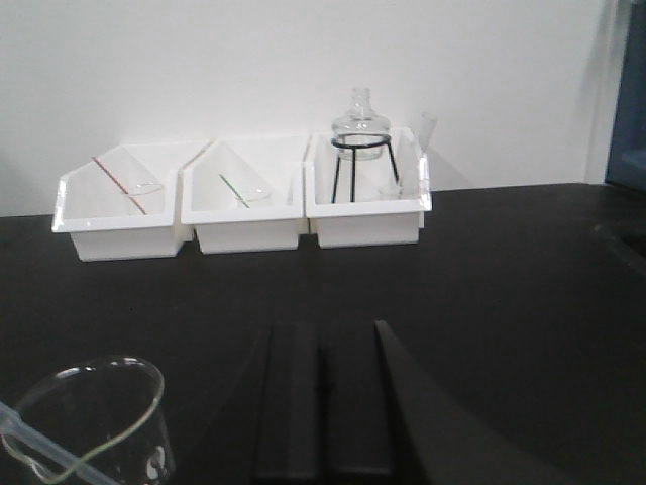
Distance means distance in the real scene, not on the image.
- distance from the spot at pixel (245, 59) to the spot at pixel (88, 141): 29.3 cm
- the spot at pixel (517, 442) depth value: 33.6 cm
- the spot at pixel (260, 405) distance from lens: 8.2 cm
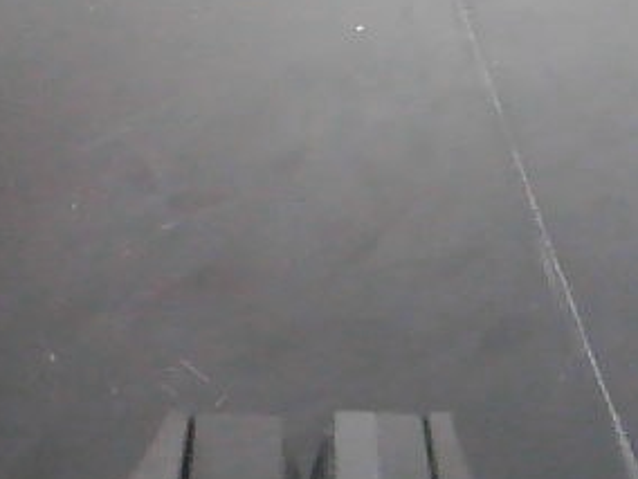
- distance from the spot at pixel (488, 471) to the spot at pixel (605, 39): 25.6 cm
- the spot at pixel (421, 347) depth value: 33.1 cm
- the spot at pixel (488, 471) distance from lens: 29.1 cm
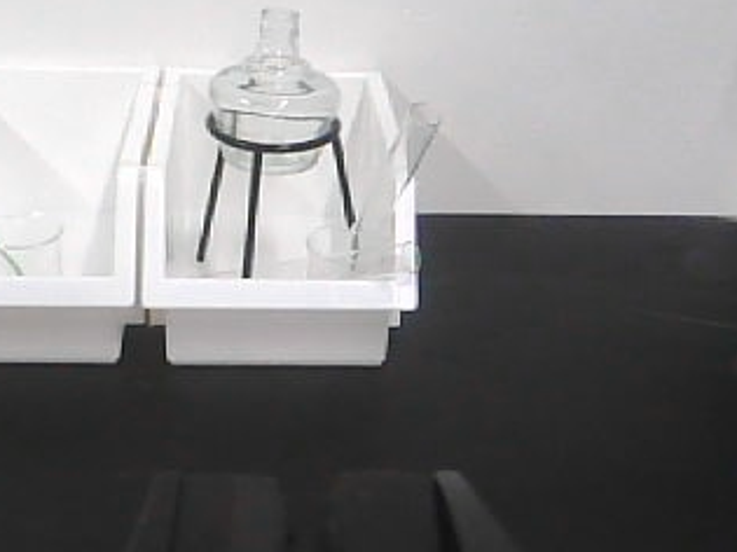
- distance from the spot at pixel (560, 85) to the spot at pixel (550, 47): 2.9 cm
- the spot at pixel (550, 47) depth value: 81.3 cm
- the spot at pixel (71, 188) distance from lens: 80.9 cm
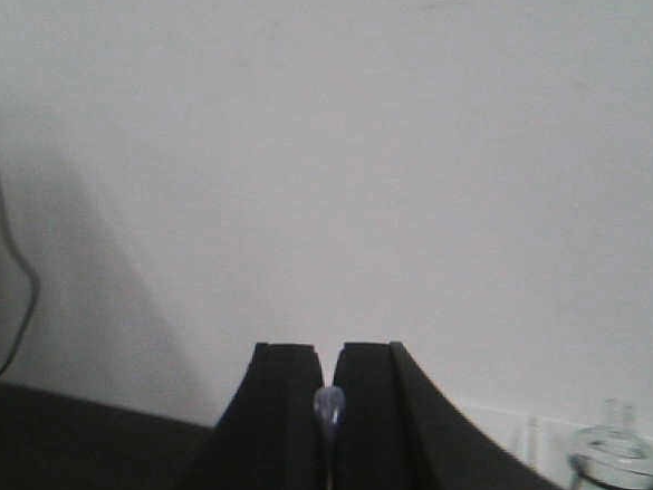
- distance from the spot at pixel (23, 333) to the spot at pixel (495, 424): 84.2 cm
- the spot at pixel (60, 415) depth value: 94.5 cm
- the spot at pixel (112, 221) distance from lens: 92.8 cm
